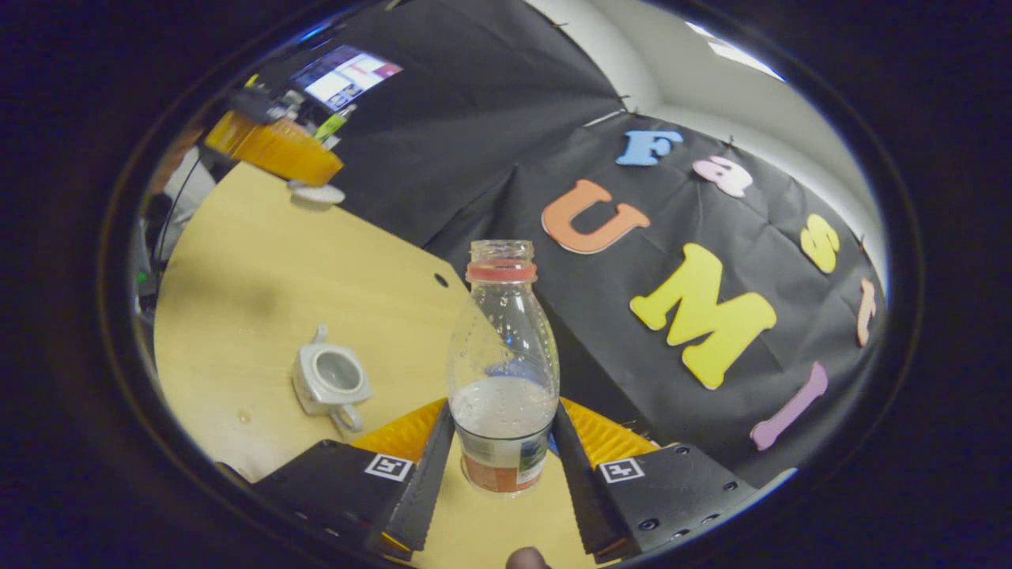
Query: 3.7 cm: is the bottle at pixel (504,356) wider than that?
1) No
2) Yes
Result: 2) Yes
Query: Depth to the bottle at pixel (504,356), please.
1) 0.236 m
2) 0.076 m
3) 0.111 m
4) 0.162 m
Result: 3) 0.111 m
